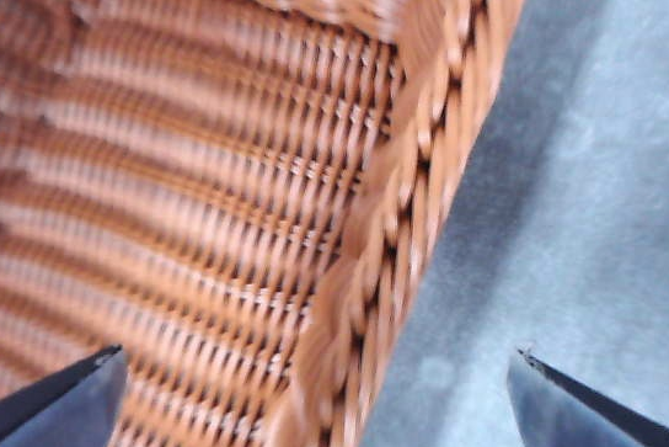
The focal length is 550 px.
wrist camera: gripper needs up or down to point at the wicker basket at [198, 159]?
A: down
B: up
Answer:
B
Forward gap along the gripper's axis between gripper tips and the wicker basket?
A: 5.6 centimetres
B: 8.8 centimetres
Answer:
B
How much lateral travel brings the tool tip in line with the wicker basket?
A: left by 4.8 centimetres
B: right by 4.8 centimetres
Answer:
A
